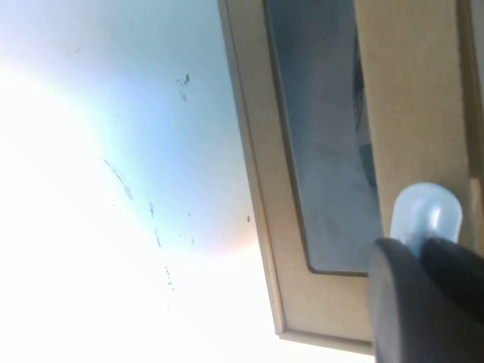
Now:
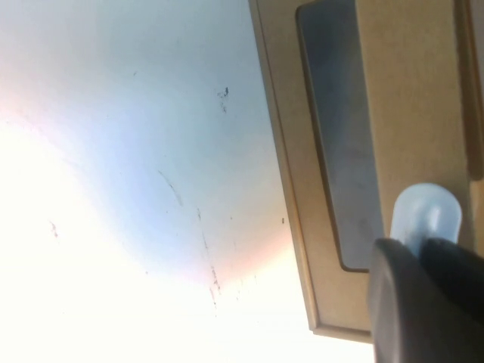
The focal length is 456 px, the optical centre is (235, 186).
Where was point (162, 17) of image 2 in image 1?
out of view
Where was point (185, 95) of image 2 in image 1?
[138, 79]
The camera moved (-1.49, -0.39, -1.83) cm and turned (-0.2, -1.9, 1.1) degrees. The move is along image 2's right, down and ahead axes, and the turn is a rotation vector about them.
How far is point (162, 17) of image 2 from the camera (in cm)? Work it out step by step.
In image 1: out of view, so can't triangulate
Depth by eye ≈ 23.5 cm
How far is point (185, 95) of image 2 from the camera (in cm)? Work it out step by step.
In image 1: (138, 79)
Lens distortion: small
With the camera's turn undone = (138, 79) rotated by (0.2, 1.9, -1.1) degrees = (152, 80)
Shift in x = 152 - 185 = -33 px
Pixels from centre = 152 - 235 = -83 px
Depth = (focal length * move right - pixels from centre * move ahead) / shift = (456 * (-1.49) - (-83) * (-1.83)) / (-33) = (-679.44 - 151.89) / (-33) = -831.33 / (-33) = 25.2 cm
